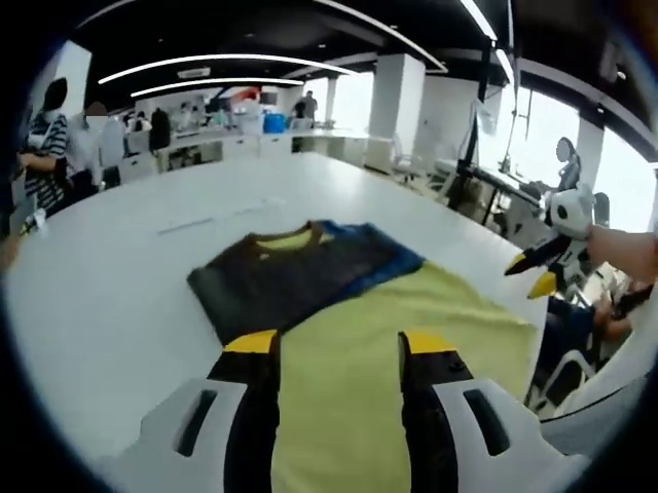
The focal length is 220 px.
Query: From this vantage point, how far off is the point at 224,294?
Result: 9.1 in
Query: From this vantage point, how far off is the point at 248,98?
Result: 183.6 in
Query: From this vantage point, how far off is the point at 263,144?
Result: 82.1 in
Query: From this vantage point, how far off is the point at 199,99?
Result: 153.8 in
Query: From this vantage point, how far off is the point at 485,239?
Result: 18.0 in
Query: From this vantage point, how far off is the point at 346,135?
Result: 112.9 in
